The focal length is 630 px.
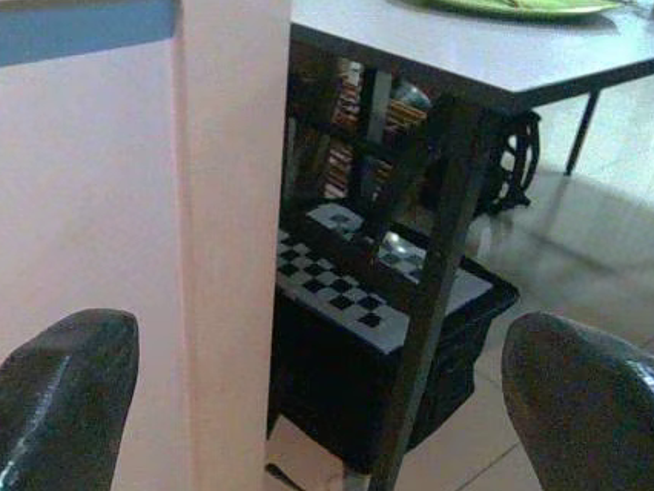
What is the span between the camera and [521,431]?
0.328ft

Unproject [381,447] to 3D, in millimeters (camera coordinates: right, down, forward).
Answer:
(63, 239, 735)

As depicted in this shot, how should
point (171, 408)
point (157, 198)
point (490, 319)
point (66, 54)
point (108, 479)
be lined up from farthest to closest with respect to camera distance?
1. point (490, 319)
2. point (171, 408)
3. point (157, 198)
4. point (66, 54)
5. point (108, 479)

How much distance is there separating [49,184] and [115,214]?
0.059 m

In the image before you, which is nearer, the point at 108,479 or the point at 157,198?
the point at 108,479

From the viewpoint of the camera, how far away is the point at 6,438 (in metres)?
0.061

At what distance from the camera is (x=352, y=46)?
0.507 meters

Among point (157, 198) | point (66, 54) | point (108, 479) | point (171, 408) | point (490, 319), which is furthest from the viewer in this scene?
point (490, 319)

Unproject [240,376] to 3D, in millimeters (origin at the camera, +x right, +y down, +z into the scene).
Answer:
(-92, 138, 648)

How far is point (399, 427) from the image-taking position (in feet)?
2.315

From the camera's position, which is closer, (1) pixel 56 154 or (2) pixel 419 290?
(1) pixel 56 154

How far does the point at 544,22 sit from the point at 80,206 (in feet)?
1.540

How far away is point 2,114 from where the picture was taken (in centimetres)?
37.1

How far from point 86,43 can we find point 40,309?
0.197 meters

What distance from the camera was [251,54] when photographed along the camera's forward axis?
464 mm

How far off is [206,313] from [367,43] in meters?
0.271

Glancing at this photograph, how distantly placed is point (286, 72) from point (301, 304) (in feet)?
1.905

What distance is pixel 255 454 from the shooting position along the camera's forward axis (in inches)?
29.50

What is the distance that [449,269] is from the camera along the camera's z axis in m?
0.592

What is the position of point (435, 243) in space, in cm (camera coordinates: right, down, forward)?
(9.8, -0.2, 58.7)

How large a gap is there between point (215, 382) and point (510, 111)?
38.0 cm

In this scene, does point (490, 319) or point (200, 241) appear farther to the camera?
point (490, 319)

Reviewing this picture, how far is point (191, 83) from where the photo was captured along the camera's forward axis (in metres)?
0.446
